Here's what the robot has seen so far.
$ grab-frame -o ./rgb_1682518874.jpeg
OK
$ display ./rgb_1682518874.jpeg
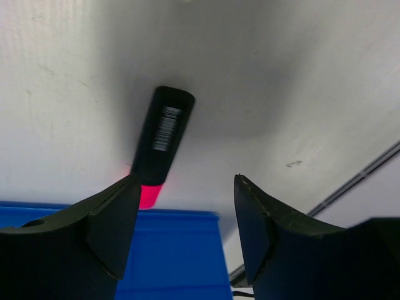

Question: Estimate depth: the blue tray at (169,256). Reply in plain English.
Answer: The distance from the camera to the blue tray at (169,256) is 207 millimeters.

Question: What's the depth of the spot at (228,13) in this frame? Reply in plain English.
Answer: The camera's distance to the spot at (228,13) comes out to 114 millimeters.

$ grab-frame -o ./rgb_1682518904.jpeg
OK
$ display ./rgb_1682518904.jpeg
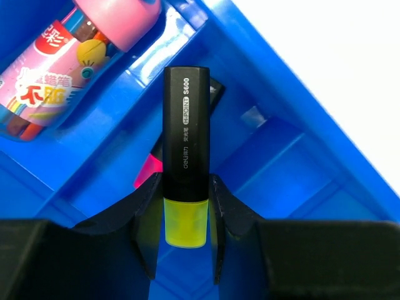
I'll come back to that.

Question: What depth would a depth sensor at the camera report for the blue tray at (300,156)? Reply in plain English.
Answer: The image puts the blue tray at (300,156) at a depth of 208 millimeters.

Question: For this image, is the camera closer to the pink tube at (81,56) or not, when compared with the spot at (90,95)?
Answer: Yes.

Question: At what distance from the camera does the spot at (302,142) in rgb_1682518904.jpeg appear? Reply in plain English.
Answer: The camera sees the spot at (302,142) in rgb_1682518904.jpeg at a depth of 177 millimeters.

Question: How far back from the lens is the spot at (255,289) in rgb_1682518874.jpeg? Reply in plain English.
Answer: From the lens, the spot at (255,289) in rgb_1682518874.jpeg is about 95 millimeters away.

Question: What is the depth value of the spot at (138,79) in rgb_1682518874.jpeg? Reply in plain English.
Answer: Along the camera's viewing axis, the spot at (138,79) in rgb_1682518874.jpeg is 133 millimeters out.

